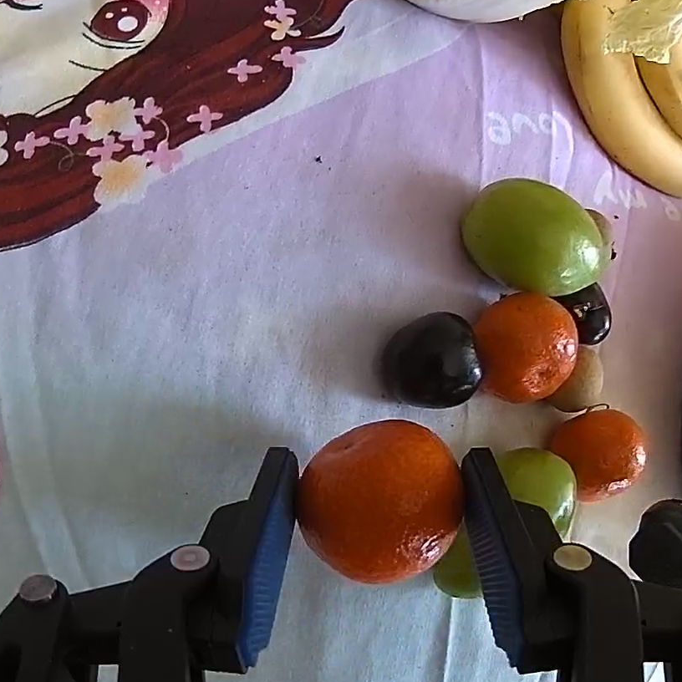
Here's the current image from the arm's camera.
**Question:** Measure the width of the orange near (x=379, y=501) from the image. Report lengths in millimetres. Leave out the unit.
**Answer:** 39

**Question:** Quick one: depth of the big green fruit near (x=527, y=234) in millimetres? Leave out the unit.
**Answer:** 158

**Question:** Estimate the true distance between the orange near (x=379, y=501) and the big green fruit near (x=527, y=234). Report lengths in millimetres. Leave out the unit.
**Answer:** 99

